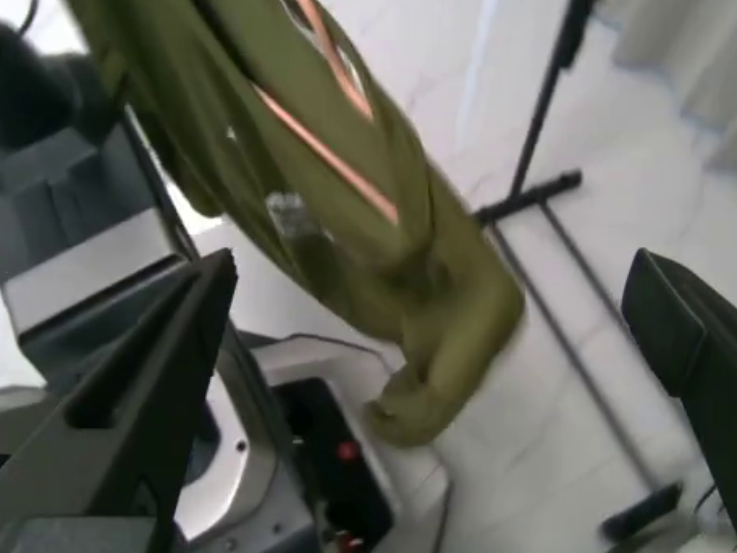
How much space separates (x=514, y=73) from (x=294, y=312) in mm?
914

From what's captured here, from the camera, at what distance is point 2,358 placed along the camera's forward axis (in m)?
1.174

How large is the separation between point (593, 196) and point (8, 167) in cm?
120.4

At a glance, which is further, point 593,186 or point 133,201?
point 593,186

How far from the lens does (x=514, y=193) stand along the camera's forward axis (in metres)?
1.202

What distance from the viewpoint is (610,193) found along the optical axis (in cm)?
128.3

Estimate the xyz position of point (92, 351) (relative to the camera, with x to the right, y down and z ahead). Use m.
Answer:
(-0.221, 0.060, 0.427)

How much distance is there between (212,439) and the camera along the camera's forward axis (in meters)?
0.376

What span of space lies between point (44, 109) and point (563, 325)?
1.024 meters

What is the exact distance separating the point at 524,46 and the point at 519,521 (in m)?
1.262

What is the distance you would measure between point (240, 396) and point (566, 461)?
85.8 cm

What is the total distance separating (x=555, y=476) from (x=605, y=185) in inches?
28.49

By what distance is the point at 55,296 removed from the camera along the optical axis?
0.421m

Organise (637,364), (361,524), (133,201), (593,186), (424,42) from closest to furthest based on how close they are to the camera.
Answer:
(133,201), (361,524), (637,364), (593,186), (424,42)

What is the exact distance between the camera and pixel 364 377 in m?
0.891

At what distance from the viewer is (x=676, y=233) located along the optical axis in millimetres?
1223

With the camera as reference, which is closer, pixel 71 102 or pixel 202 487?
pixel 202 487

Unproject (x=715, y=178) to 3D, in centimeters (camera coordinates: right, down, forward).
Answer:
(88.0, -24.9, 127.5)

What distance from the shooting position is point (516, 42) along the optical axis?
1.501 metres

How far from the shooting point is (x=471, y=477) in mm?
1037

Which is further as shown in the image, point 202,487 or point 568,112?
point 568,112

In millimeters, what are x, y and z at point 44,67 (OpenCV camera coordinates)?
(-274, -178, 451)

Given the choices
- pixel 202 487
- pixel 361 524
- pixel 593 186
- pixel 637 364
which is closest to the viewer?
pixel 202 487
